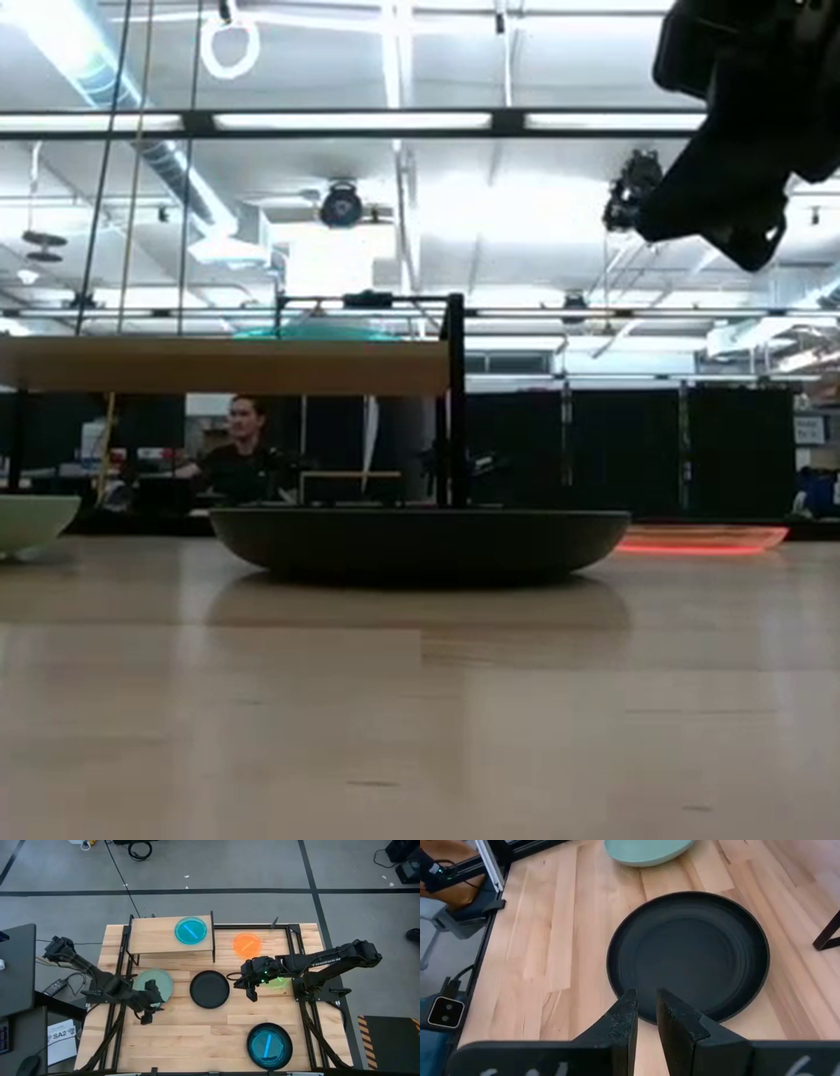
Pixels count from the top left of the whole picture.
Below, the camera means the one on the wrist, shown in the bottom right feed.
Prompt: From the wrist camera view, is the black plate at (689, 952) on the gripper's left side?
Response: nope

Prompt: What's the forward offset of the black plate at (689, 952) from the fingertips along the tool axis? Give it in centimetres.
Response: Looks like 17.4 cm.

